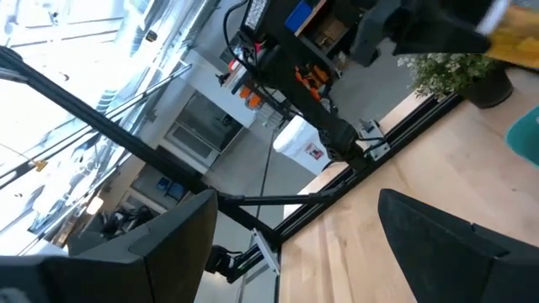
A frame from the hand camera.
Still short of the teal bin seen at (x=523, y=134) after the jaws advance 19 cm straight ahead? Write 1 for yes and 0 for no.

1

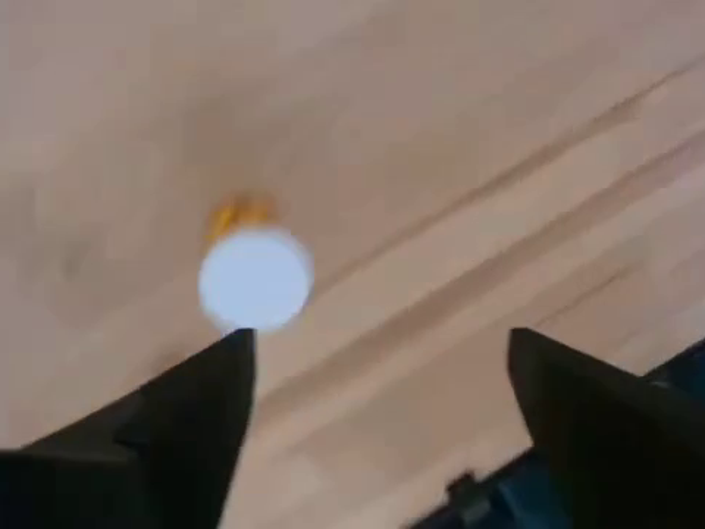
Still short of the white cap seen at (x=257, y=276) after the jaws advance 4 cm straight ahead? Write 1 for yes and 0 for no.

1

